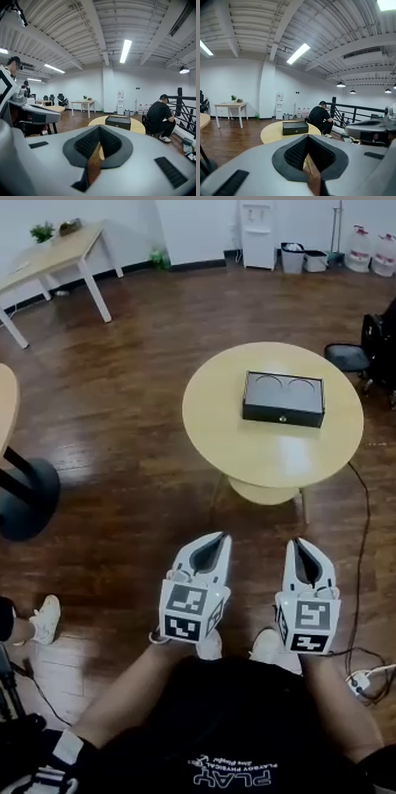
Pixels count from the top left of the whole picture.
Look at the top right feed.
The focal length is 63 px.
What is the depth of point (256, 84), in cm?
225.1
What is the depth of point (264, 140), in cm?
38.3
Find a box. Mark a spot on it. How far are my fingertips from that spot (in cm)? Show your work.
Where the fingertips would meet: at (311, 133), depth ≈ 11.0 cm
Box: at (295, 128), depth ≈ 53.0 cm
Ahead = object depth - fingertip depth = 53.0 - 11.0 = 42.0 cm
Right of the fingertips ≈ -11.5 cm
Down from the fingertips ≈ 16.2 cm
Total distance = sqrt(ahead^2 + right^2 + down^2) = sqrt(42.0^2 + (-11.5)^2 + 16.2^2) = 46.5 cm
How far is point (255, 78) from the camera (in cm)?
217.8
